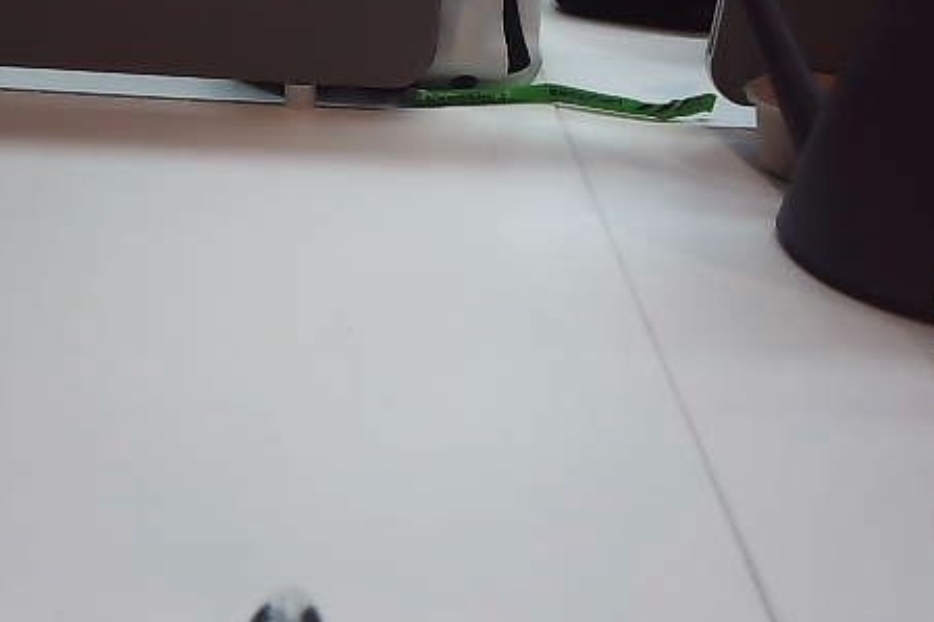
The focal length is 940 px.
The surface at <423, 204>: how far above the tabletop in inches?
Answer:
0.0 inches
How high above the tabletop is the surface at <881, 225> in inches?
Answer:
1.6 inches
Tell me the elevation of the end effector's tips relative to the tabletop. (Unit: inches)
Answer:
6.4 inches
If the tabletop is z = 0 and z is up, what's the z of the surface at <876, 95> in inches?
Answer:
3.9 inches
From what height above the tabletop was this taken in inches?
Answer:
9.5 inches
